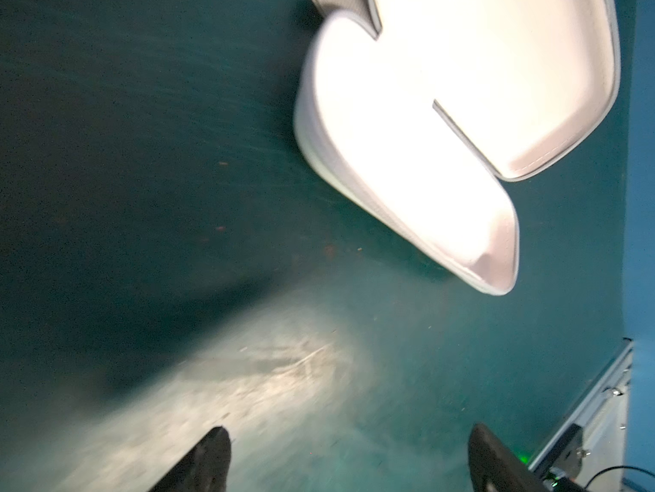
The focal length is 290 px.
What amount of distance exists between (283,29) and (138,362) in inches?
5.53

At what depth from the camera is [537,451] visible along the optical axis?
0.967 feet

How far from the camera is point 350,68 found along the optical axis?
0.13m

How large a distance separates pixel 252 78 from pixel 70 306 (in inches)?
4.09

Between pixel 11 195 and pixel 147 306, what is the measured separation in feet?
0.16

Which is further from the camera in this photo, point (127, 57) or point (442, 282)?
point (442, 282)

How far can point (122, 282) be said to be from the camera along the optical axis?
0.11m

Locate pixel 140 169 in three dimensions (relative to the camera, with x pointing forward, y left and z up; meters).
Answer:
(0.111, 0.067, 0.025)

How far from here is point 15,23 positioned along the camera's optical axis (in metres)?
0.10

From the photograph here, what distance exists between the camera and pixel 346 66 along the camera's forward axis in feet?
0.41

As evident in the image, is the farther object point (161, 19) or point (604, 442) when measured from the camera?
point (604, 442)

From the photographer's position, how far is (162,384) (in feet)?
0.38

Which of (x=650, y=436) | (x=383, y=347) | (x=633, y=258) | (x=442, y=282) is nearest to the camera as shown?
(x=383, y=347)

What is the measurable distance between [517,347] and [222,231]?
0.892ft

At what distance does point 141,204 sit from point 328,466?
0.16 metres

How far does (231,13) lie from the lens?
0.400 feet

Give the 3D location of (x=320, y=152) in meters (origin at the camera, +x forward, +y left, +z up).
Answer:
(0.114, 0.002, 0.033)

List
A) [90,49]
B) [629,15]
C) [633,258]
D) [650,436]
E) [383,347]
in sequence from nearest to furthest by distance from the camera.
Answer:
[90,49], [383,347], [629,15], [633,258], [650,436]

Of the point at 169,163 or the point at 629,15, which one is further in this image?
the point at 629,15

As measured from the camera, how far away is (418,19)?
139 millimetres

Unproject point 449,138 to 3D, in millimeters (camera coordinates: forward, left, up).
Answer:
(167, -72, 57)

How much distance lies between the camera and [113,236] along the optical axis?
0.354 feet
